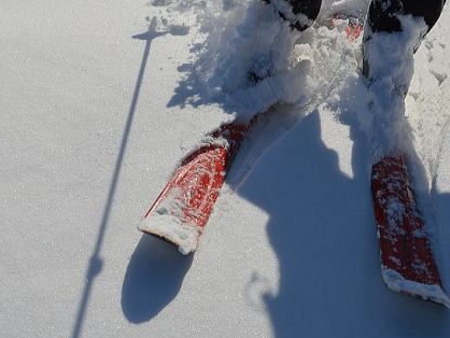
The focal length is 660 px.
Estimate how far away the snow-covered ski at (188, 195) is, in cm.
165.5
